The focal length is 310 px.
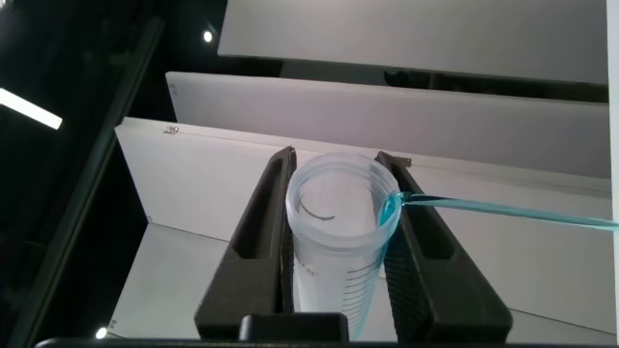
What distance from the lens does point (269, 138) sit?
2.905ft

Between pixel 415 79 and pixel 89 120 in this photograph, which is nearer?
pixel 415 79

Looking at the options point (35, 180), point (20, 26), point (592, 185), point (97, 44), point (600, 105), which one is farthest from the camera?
point (97, 44)

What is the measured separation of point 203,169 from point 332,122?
453 mm

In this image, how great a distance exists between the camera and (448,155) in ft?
3.214

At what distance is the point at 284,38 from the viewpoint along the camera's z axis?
148.3 cm

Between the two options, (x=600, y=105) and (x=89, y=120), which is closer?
(x=600, y=105)

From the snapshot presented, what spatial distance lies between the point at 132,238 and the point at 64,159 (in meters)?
0.985

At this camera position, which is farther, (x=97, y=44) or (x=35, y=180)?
(x=97, y=44)

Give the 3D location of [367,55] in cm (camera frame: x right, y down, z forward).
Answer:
(27.8, -51.6, 137.1)

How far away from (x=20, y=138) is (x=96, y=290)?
1541mm

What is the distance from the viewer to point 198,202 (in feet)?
3.655

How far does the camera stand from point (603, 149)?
2.748 feet

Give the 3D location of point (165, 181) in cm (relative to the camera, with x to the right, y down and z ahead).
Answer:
(-48.9, 3.0, 110.6)

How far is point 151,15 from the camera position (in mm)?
3276

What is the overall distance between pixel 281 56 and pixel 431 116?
0.820 m

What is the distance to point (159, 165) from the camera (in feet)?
3.506

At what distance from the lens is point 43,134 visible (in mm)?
2783

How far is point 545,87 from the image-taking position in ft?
4.020

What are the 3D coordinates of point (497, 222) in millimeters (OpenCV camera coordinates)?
(483, 125, 775)

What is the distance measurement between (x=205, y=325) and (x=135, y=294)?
1382mm

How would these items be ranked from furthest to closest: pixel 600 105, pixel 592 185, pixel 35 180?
pixel 35 180 > pixel 600 105 > pixel 592 185

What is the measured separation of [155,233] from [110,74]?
8.725 ft
